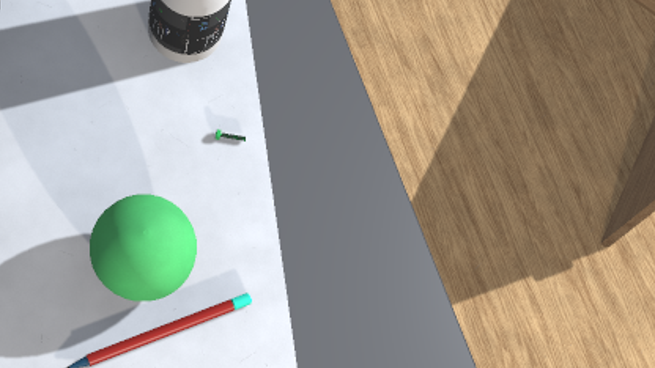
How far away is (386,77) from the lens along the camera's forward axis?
2358mm

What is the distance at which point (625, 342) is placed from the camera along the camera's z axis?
2280 mm

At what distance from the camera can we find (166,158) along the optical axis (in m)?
1.023

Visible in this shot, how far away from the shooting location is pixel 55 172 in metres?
1.005

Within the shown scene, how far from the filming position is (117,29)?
1.049 meters

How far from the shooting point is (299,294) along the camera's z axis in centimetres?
129.1
